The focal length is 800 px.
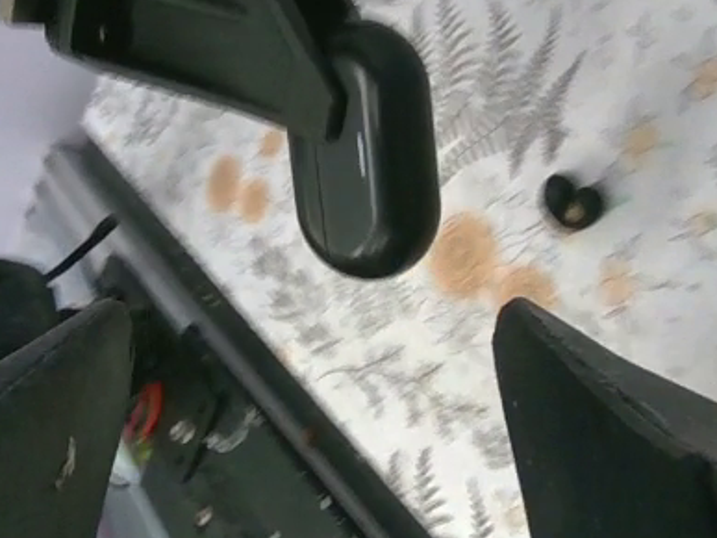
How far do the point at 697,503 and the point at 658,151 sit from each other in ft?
0.882

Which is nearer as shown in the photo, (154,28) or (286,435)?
(154,28)

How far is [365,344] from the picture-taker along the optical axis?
0.420m

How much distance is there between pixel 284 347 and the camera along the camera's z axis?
46.9 cm

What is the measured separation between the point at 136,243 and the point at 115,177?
0.296 ft

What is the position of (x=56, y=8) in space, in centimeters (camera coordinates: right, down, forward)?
(-8.2, -7.0, 20.8)

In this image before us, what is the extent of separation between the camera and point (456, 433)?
373mm

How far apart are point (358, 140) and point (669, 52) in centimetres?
18.3

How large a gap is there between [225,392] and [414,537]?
167mm

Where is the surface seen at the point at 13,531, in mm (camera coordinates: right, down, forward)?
(-39, 29, 90)

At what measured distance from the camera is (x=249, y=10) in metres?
0.194

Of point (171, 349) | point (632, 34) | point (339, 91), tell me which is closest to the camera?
point (339, 91)

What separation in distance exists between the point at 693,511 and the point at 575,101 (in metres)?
0.295

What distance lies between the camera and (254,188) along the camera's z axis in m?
0.509

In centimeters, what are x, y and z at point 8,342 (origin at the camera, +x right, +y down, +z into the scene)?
(-20.5, 4.2, 45.9)

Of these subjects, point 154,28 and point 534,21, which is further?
point 534,21

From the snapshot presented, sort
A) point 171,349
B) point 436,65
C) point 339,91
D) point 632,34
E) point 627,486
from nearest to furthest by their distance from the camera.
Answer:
point 627,486
point 339,91
point 632,34
point 436,65
point 171,349

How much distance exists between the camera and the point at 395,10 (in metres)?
0.433

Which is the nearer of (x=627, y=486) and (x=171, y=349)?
(x=627, y=486)

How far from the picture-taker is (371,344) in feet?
1.374

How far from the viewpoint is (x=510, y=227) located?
0.363 meters

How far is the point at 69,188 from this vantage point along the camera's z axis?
0.724 meters

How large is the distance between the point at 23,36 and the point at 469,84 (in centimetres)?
50.3
